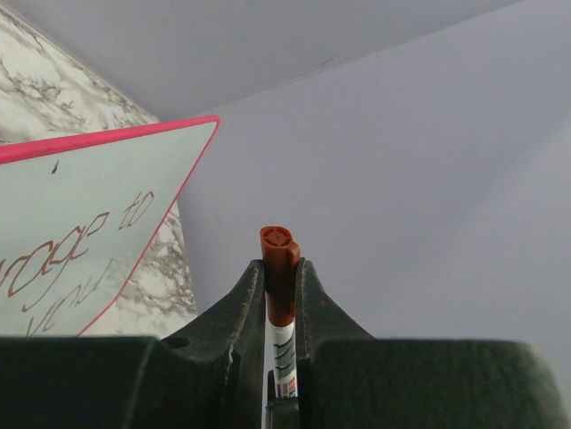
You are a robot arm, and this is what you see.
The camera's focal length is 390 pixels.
- point x=455, y=38 distance from viewpoint: 31.9 inches
- distance from camera to point x=184, y=361: 1.5 inches
- deeper of point x=81, y=311 and point x=390, y=20: point x=390, y=20
- point x=64, y=242 distance to camera: 10.0 inches
